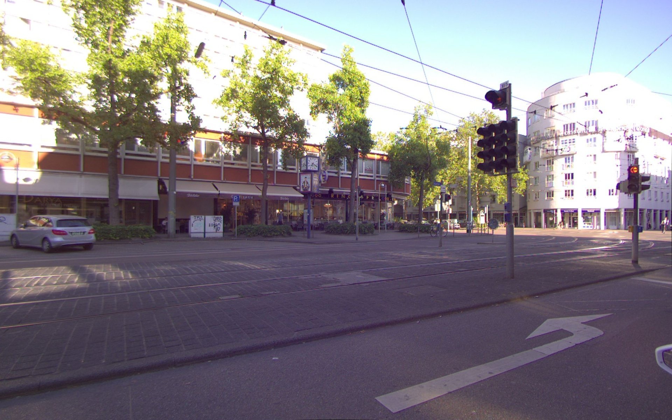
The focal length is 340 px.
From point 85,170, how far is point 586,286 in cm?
2720

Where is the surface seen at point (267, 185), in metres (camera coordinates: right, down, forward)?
(-5.96, -2.18, 29.08)

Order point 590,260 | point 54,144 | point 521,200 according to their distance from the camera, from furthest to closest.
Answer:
point 521,200 → point 54,144 → point 590,260

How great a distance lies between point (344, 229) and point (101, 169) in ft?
57.4

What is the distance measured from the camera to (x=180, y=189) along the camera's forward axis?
24.0 m

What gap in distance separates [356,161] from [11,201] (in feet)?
88.0

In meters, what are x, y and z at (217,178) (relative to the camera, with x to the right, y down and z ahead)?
(-9.63, -2.63, 27.47)

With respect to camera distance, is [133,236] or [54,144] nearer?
[133,236]

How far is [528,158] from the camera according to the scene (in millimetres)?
67108

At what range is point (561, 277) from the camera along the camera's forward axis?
25.2 feet

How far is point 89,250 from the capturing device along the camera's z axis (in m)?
14.8

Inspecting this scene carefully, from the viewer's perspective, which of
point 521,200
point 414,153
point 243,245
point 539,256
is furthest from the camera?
point 521,200

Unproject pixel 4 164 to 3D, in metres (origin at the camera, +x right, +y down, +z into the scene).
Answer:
(-19.92, -2.76, 20.57)

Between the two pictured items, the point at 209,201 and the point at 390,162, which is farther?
the point at 390,162

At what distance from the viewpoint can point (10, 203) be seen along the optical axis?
23441 millimetres

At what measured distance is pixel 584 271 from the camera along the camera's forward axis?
8428 mm

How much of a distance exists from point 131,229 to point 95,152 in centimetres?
736

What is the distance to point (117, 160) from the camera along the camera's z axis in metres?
23.6

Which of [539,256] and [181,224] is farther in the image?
[181,224]

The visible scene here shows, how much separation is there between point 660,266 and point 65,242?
2184 centimetres

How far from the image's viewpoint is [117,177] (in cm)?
2364

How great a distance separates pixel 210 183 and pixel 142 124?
23.8 feet

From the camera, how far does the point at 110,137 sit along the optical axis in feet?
62.4
